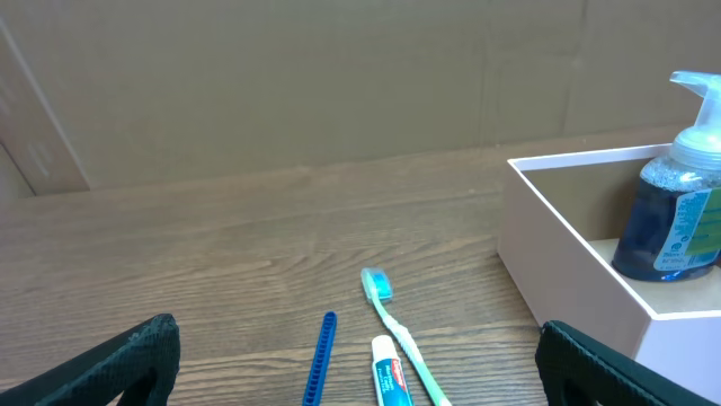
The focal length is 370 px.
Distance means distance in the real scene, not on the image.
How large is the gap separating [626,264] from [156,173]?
646 millimetres

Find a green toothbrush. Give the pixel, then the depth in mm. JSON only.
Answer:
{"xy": [393, 327], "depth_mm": 292}

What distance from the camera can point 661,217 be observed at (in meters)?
0.288

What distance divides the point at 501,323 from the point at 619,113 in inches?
20.07

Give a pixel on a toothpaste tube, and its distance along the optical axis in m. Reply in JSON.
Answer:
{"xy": [392, 378], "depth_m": 0.242}

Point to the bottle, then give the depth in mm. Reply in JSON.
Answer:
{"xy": [676, 214], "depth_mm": 283}

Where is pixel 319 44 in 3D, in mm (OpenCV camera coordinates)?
(-61, -227, 518)

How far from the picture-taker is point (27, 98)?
0.528 meters

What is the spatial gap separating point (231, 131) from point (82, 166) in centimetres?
25.2

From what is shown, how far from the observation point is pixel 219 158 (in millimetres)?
591

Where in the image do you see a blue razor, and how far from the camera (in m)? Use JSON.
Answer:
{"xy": [319, 361], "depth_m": 0.277}

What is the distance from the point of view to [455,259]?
37.2 cm

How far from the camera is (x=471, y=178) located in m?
0.519

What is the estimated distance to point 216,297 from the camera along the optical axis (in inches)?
14.02

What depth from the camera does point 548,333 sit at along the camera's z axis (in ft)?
0.299

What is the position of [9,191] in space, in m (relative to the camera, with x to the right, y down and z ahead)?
(-0.579, -0.022, 0.595)

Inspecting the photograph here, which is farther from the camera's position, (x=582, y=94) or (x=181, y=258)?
(x=582, y=94)

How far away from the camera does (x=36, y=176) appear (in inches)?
23.25

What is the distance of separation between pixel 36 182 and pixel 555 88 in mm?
858

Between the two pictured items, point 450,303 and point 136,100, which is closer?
point 450,303
